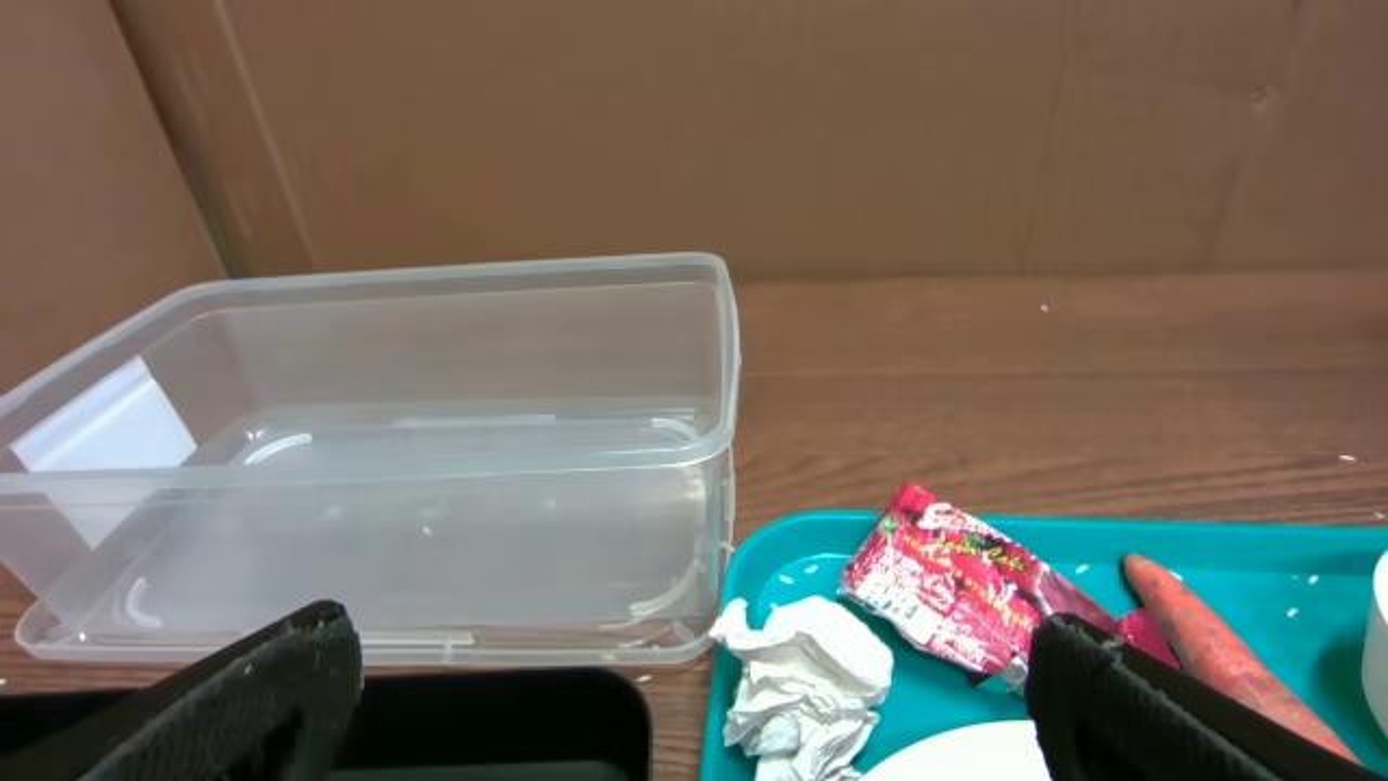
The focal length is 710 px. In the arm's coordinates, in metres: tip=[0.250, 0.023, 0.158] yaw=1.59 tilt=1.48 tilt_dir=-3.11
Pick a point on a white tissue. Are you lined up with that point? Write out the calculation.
White tissue: pixel (816, 660)
Spot straight below the gripper: below the picture
Offset right in the picture ≈ 0.036 m
Offset up in the picture ≈ 0.098 m
Picture right, in the arm's axes = (cos(yaw), sin(yaw)) = (cos(1.59), sin(1.59)) = (-0.019, 1.000)
Picture up, in the arm's axes = (-sin(yaw), cos(yaw)) = (-1.000, -0.019)
Move = offset right * picture right + offset up * picture up = 0.036 * (-0.019, 1.000) + 0.098 * (-1.000, -0.019) = (-0.099, 0.034) m
Target = tip + move = (0.250, 0.023) + (-0.099, 0.034) = (0.151, 0.057) m
Length of the move = sqrt((-0.099)^2 + 0.034^2) = 0.105 m
Lined up (within 0.02 m)? 0.105 >= 0.02, so no
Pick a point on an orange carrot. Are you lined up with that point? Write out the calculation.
Orange carrot: pixel (1217, 658)
Spot straight below the gripper: below the picture
Offset right in the picture ≈ 0.180 m
Offset up in the picture ≈ 0.101 m
Picture right, in the arm's axes = (cos(yaw), sin(yaw)) = (cos(1.59), sin(1.59)) = (-0.019, 1.000)
Picture up, in the arm's axes = (-sin(yaw), cos(yaw)) = (-1.000, -0.019)
Move = offset right * picture right + offset up * picture up = 0.180 * (-0.019, 1.000) + 0.101 * (-1.000, -0.019) = (-0.104, 0.178) m
Target = tip + move = (0.250, 0.023) + (-0.104, 0.178) = (0.146, 0.201) m
Length of the move = sqrt((-0.104)^2 + 0.178^2) = 0.206 m
Lined up (within 0.02 m)? 0.206 >= 0.02, so no
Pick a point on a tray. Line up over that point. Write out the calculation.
Tray: pixel (1284, 575)
Spot straight below the gripper: below the picture
Offset right in the picture ≈ 0.248 m
Offset up in the picture ≈ 0.154 m
Picture right, in the arm's axes = (cos(yaw), sin(yaw)) = (cos(1.59), sin(1.59)) = (-0.019, 1.000)
Picture up, in the arm's axes = (-sin(yaw), cos(yaw)) = (-1.000, -0.019)
Move = offset right * picture right + offset up * picture up = 0.248 * (-0.019, 1.000) + 0.154 * (-1.000, -0.019) = (-0.159, 0.245) m
Target = tip + move = (0.250, 0.023) + (-0.159, 0.245) = (0.091, 0.268) m
Length of the move = sqrt((-0.159)^2 + 0.245^2) = 0.292 m
Lined up to begin with (within 0.02 m)? 0.292 >= 0.02, so no
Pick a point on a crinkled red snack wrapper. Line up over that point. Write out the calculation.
Crinkled red snack wrapper: pixel (942, 573)
Spot straight below the gripper: below the picture
Offset right in the picture ≈ 0.096 m
Offset up in the picture ≈ 0.147 m
Picture right, in the arm's axes = (cos(yaw), sin(yaw)) = (cos(1.59), sin(1.59)) = (-0.019, 1.000)
Picture up, in the arm's axes = (-sin(yaw), cos(yaw)) = (-1.000, -0.019)
Move = offset right * picture right + offset up * picture up = 0.096 * (-0.019, 1.000) + 0.147 * (-1.000, -0.019) = (-0.149, 0.093) m
Target = tip + move = (0.250, 0.023) + (-0.149, 0.093) = (0.101, 0.116) m
Length of the move = sqrt((-0.149)^2 + 0.093^2) = 0.176 m
Lined up to begin with (within 0.02 m)? 0.176 >= 0.02, so no
